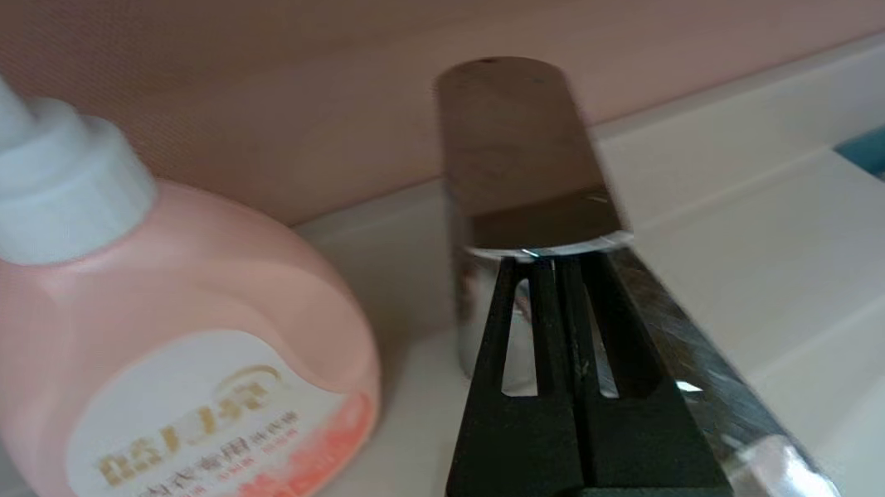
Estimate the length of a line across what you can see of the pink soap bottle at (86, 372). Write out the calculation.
True size ~ 9.3 cm
Opposite edges: (23, 476), (198, 190)
Size in pixels = sqrt((198 - 23)**2 + (476 - 190)**2) = 335 px
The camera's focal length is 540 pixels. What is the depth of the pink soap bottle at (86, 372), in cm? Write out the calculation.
Depth = focal length * true size / size in pixels = 540 * 9.3 / 335 = 15.0 cm
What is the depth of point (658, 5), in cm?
25.6
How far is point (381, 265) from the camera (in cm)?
26.0
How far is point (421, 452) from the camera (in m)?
0.249
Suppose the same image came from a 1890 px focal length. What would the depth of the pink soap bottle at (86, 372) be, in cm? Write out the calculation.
Depth = focal length * true size / size in pixels = 1890 * 9.3 / 335 = 52.5 cm
